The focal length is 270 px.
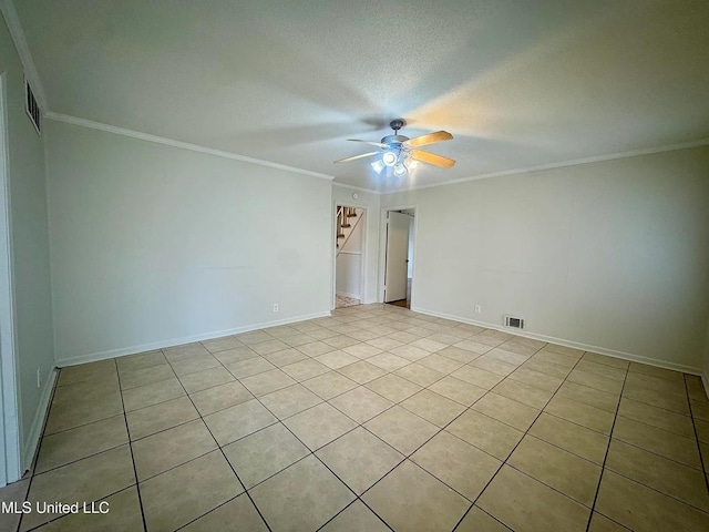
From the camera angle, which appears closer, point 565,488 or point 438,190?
point 565,488

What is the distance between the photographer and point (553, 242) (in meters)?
3.62

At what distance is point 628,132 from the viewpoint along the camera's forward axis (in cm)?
258

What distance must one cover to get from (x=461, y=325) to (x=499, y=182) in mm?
2345

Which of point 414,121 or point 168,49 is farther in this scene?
point 414,121

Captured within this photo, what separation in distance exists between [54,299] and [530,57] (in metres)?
4.37

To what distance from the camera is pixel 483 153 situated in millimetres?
3270

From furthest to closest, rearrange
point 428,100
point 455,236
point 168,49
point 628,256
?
point 455,236, point 628,256, point 428,100, point 168,49

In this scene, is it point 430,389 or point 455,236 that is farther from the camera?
point 455,236

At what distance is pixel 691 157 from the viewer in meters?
2.78

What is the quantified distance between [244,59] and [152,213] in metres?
2.20

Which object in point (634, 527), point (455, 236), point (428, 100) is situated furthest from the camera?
point (455, 236)

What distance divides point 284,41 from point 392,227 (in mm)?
4645

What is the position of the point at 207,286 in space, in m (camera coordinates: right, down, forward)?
(-1.92, 0.27, 3.47)

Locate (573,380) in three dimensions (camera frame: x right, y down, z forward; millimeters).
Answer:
(2169, 1137, 2633)

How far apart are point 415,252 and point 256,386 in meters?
3.74

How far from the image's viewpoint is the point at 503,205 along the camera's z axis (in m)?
4.05

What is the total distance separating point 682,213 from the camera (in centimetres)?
282

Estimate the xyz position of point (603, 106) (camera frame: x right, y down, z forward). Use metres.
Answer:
(2.00, -1.28, 2.14)

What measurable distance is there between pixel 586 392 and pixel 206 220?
4478 mm

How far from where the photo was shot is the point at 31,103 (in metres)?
2.00

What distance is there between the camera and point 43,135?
8.04 ft

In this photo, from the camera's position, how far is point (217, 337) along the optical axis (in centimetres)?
356
